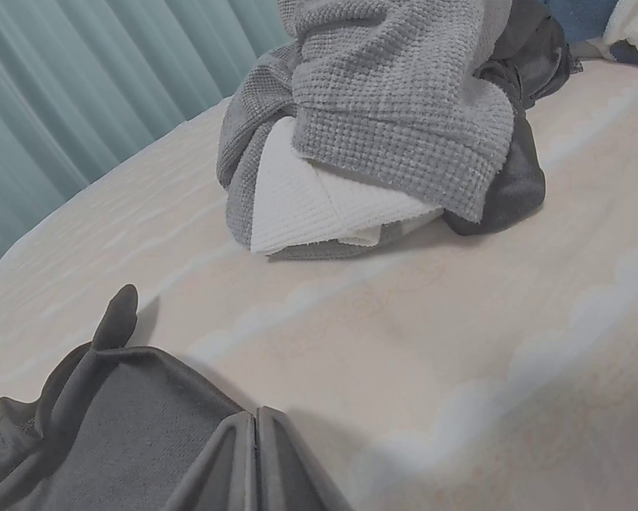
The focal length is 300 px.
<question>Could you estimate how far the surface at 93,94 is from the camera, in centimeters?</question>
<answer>89.8 cm</answer>
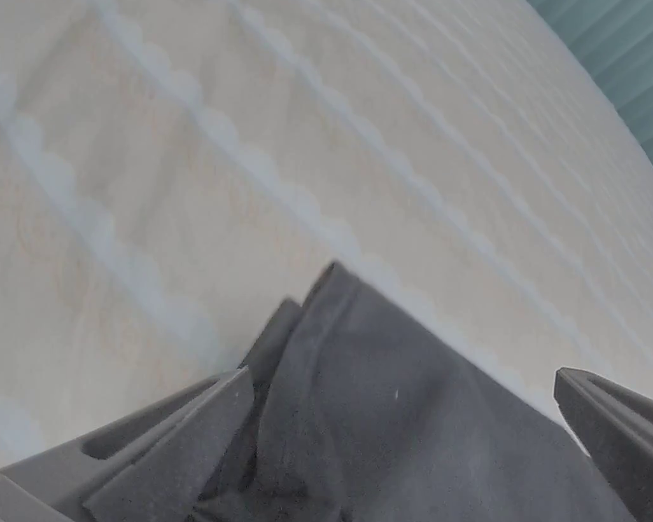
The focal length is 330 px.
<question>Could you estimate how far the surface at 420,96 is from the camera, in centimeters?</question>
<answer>24.6 cm</answer>
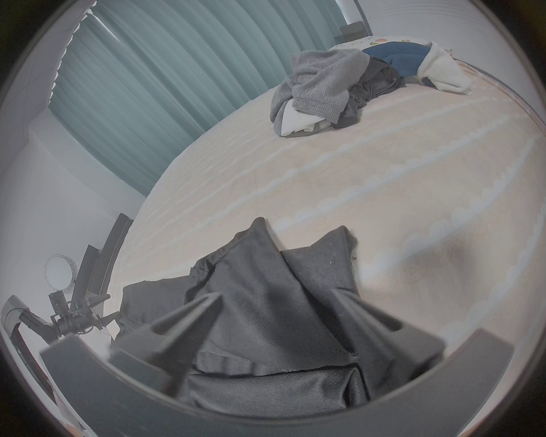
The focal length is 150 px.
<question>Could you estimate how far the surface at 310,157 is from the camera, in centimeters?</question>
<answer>20.8 cm</answer>
